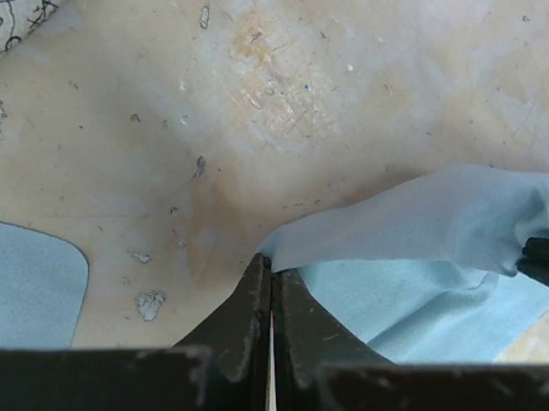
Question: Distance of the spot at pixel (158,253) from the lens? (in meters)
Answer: About 0.142 m.

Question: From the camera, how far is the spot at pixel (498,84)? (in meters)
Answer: It's about 0.174 m away.

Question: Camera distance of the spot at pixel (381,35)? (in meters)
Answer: Estimated at 0.156 m.

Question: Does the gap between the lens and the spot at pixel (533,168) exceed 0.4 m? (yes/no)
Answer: No

